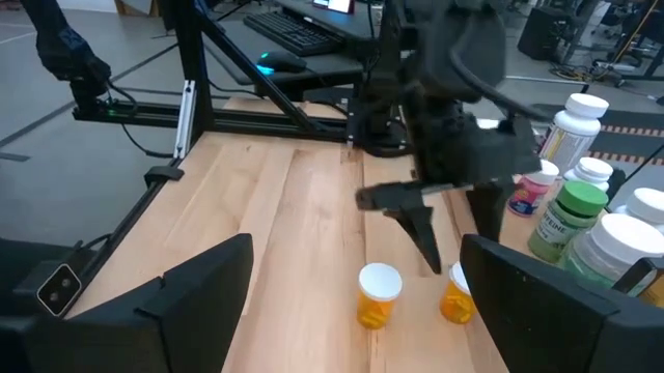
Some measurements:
Between the spot at <117, 70> and the spot at <424, 247>, the more distant from the lens is the spot at <117, 70>.
In the comparison between the spot at <260, 210> and the spot at <297, 289>, the closer to the camera is the spot at <297, 289>.
The spot at <105, 84> is at a depth of 68.8 cm.
From where the picture was taken, the spot at <408, 155> is about 68.4 cm away.
The distance between the lens and the spot at <525, 347> is 7.8 cm.
As the crow flies, the spot at <260, 210> to the spot at <525, 347> is 47.2 cm.
The distance separating the spot at <105, 84> and the spot at <297, 289> is roughly 60.5 cm.
